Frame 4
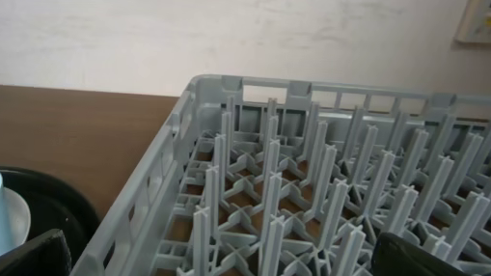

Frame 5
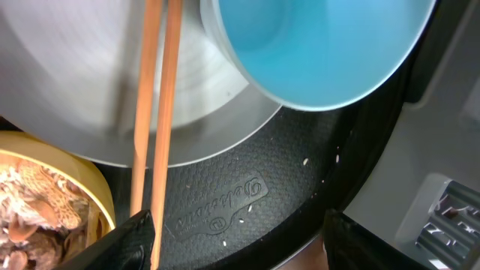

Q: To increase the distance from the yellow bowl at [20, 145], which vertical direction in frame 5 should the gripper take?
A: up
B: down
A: B
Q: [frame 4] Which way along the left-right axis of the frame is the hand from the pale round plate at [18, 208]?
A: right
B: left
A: A
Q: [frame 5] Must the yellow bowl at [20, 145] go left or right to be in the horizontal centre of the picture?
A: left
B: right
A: B
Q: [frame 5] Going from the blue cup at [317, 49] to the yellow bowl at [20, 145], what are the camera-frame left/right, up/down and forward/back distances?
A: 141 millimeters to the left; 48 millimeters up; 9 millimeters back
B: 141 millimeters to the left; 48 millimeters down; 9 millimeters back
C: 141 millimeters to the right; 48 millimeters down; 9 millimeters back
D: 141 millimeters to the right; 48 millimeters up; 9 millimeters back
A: B
